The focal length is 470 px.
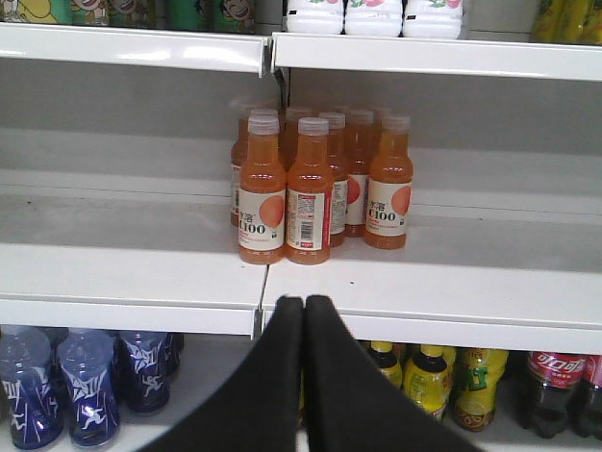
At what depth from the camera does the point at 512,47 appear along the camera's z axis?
0.425 metres

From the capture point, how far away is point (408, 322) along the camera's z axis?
0.548 m

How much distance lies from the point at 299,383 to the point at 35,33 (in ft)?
1.545

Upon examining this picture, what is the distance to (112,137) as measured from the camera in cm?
82.8

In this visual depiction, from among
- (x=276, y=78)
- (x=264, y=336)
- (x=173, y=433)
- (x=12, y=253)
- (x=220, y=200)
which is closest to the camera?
(x=173, y=433)

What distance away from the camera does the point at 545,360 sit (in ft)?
2.400

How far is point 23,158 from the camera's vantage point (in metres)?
0.843

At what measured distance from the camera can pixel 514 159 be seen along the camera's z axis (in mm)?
820

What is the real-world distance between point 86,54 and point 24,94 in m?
0.455

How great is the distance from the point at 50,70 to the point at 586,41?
0.796 metres

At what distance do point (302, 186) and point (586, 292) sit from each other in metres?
0.391

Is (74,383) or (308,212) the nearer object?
(308,212)

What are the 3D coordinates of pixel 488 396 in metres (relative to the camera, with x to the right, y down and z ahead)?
(0.291, 0.266, 0.756)

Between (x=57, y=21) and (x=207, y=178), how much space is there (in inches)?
15.54

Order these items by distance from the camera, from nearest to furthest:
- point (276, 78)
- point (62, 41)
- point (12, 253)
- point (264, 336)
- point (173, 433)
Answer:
point (173, 433) < point (264, 336) < point (62, 41) < point (12, 253) < point (276, 78)

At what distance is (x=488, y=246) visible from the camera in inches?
29.15

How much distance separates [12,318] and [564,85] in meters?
0.850

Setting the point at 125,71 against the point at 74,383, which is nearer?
the point at 74,383

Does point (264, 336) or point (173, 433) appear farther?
point (264, 336)

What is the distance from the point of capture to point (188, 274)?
0.619 m

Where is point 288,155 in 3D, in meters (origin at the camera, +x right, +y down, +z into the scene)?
(-0.018, -0.096, 0.643)

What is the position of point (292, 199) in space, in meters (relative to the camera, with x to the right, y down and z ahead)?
(-0.011, -0.035, 0.629)

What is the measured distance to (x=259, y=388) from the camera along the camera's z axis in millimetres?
77
